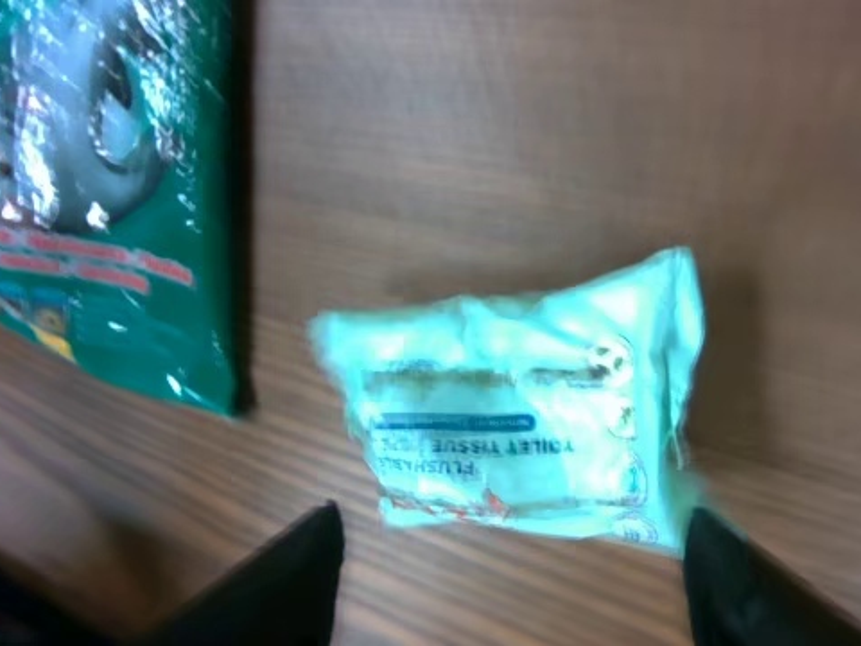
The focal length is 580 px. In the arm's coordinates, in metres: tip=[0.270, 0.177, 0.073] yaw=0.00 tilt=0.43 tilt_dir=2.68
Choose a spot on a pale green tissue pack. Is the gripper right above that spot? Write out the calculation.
Pale green tissue pack: pixel (519, 422)
Spot straight below the gripper: (584, 430)
Gap right in the picture ~ -0.016 m
Gap up in the picture ~ 0.000 m
Picture right, in the arm's axes = (cos(yaw), sin(yaw)) = (cos(0.00), sin(0.00)) = (1.000, 0.000)
Picture up, in the arm's axes = (-sin(yaw), cos(yaw)) = (0.000, 1.000)
Move = gap right * picture right + gap up * picture up = -0.016 * (1.000, 0.000) + 0.000 * (0.000, 1.000) = (-0.016, 0.000) m
Goal = tip + move = (0.270, 0.177) + (-0.016, 0.000) = (0.254, 0.177) m
Length of the move = sqrt((-0.016)**2 + 0.000**2) = 0.016 m
Lined up (within 0.02 m)? 0.016 < 0.02, so yes
